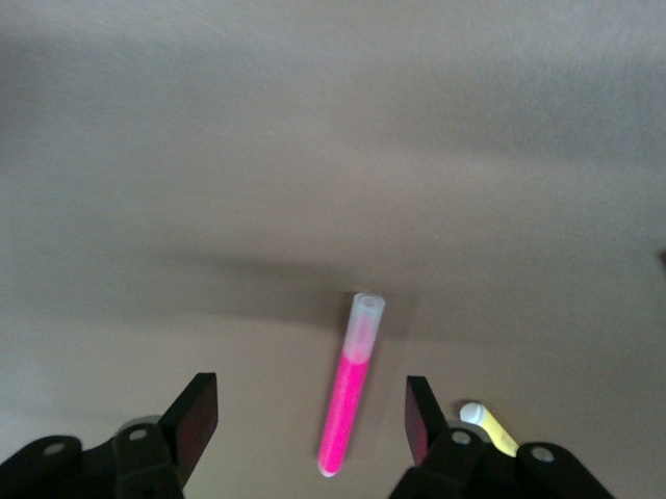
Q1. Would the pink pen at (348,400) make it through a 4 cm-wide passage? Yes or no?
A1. yes

